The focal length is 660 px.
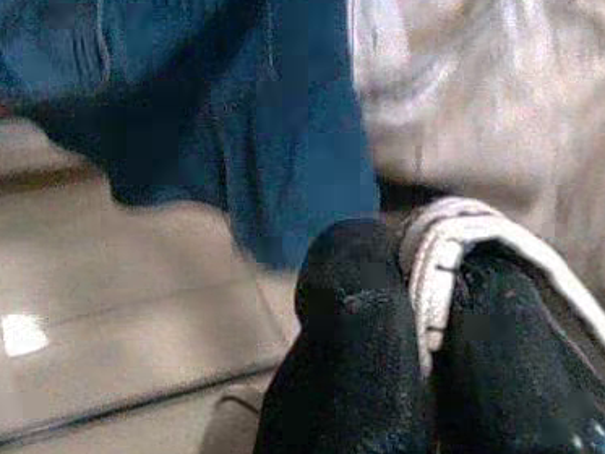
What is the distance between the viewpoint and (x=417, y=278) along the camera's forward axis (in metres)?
0.074

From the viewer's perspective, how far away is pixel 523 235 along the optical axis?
7.8 cm

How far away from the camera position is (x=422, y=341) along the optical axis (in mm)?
71

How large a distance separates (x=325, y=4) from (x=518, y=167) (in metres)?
0.301

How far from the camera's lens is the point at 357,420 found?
0.193 feet

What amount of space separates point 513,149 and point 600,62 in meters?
0.105

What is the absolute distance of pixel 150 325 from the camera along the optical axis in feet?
3.122

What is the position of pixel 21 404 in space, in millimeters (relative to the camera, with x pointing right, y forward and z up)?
(-349, 858, -222)

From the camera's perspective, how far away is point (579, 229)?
642mm

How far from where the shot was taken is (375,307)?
67 mm

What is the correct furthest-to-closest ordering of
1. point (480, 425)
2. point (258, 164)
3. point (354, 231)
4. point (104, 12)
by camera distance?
point (258, 164) > point (104, 12) > point (354, 231) > point (480, 425)

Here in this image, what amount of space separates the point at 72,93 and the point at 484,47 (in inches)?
12.49

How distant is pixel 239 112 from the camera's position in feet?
1.483

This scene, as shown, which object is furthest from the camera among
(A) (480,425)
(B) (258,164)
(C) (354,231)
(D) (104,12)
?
(B) (258,164)

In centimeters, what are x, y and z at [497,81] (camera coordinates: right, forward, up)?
(16.2, 53.2, 12.1)

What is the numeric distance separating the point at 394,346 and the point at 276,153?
0.390 m

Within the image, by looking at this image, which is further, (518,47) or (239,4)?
(518,47)

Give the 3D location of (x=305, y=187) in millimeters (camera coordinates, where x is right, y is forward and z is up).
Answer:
(2, 449, 27)

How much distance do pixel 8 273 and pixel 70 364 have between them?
0.181 metres

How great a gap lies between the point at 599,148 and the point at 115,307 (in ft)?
2.254

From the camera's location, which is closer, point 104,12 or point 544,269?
point 544,269

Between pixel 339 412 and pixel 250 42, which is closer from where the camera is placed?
pixel 339 412

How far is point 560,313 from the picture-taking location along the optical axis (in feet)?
0.255
